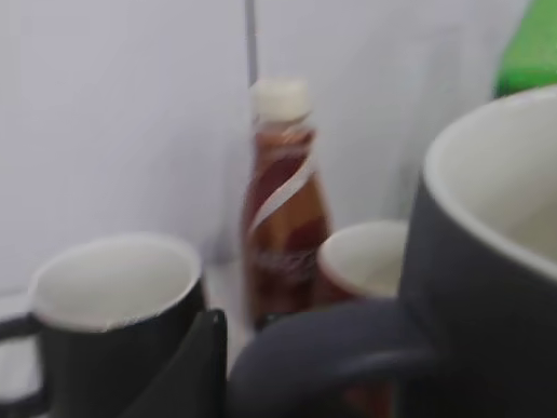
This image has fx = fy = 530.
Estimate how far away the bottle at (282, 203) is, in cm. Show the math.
Actual size ≈ 4.7 cm
Opposite edges: (244, 203), (323, 203)
Apparent size = 323 − 244 = 79 px
Distance from the camera = focal length × actual size ÷ apparent size = 530 × 4.7 ÷ 79 = 31.5 cm
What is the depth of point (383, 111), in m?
0.41
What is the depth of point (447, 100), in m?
0.42
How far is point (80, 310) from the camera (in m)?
0.27
